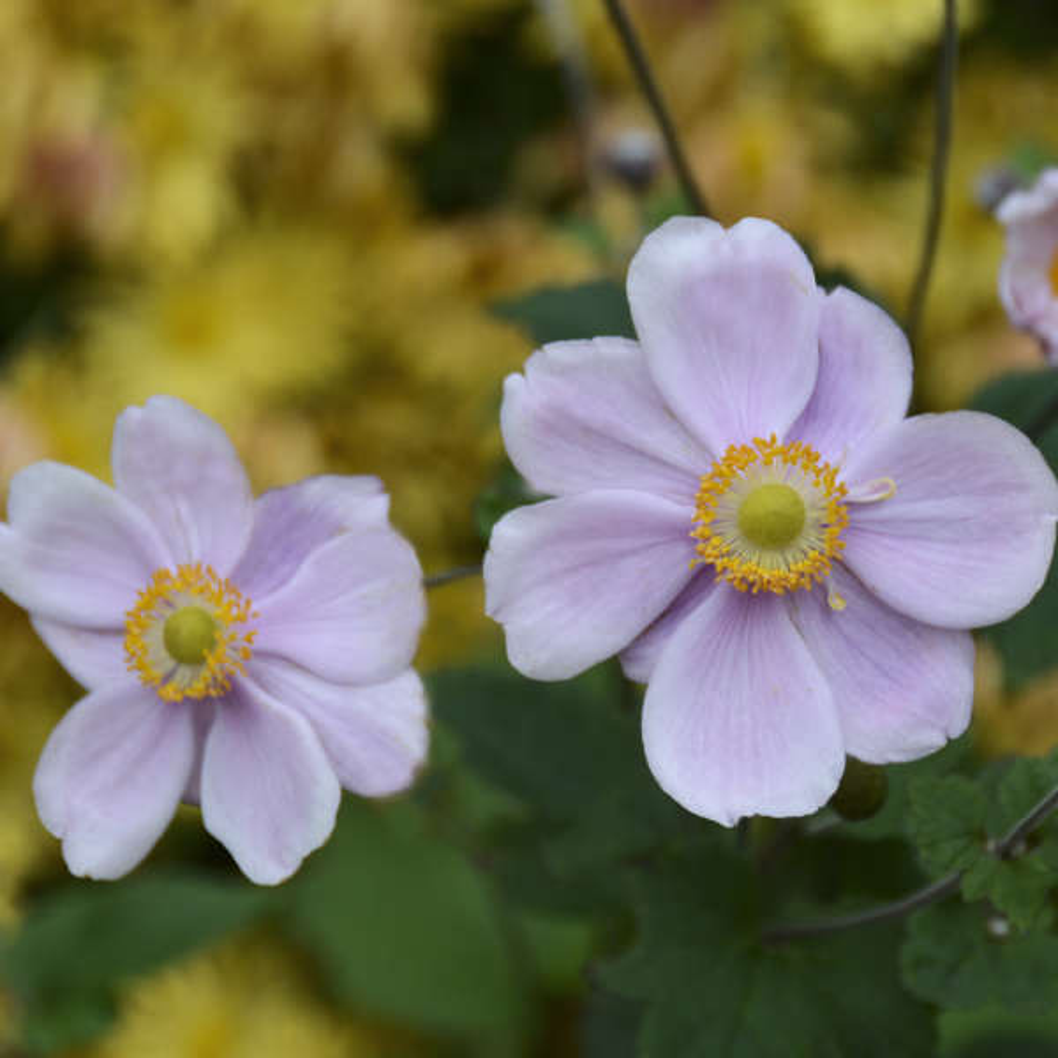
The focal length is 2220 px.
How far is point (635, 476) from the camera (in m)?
0.261
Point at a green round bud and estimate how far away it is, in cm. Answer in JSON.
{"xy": [771, 515], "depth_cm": 25.8}
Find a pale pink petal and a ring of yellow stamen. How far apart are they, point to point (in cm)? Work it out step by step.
Pale pink petal: at (741, 713), depth ≈ 25.7 cm
Ring of yellow stamen: at (771, 517), depth ≈ 25.8 cm
Gap across the image ≈ 2.3 cm
Depth gap = 25.8 − 25.7 = 0.1 cm
Straight-line distance = √(gap across the image² + depth gap²) = √(2.3² + 0.1²) = 2.3 cm
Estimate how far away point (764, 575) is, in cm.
25.8
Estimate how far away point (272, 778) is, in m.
0.265
